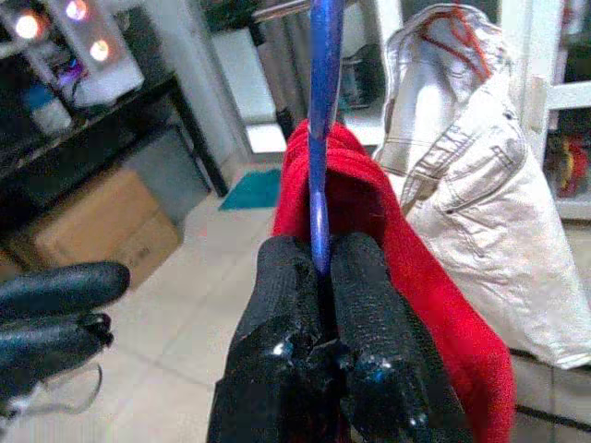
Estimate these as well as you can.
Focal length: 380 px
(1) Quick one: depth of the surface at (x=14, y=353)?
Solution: 13.6 cm
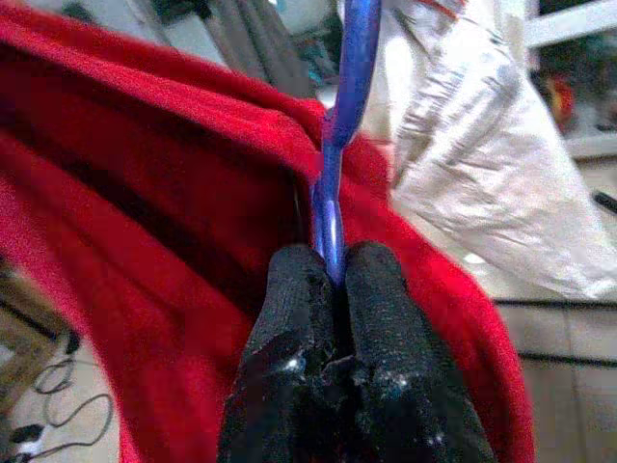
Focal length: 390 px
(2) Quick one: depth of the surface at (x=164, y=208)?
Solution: 13.0 cm
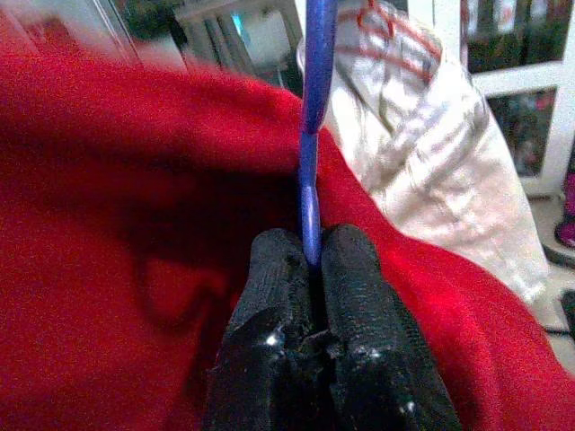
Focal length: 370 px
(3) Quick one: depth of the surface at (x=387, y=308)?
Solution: 6.4 cm
